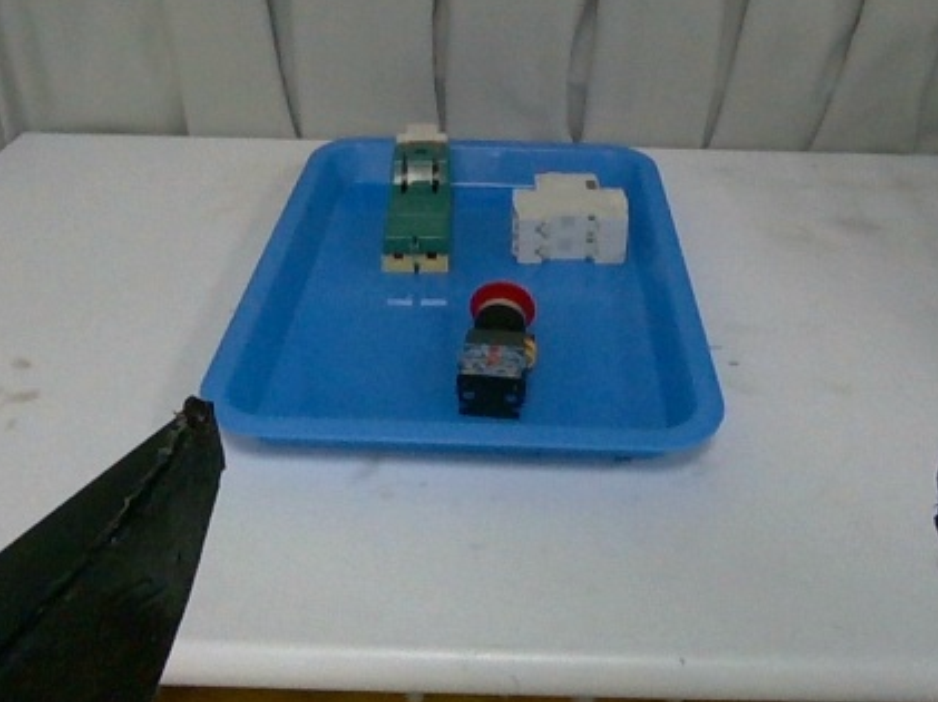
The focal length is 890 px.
end effector approach distance the button near <497, 346> (inches):
12
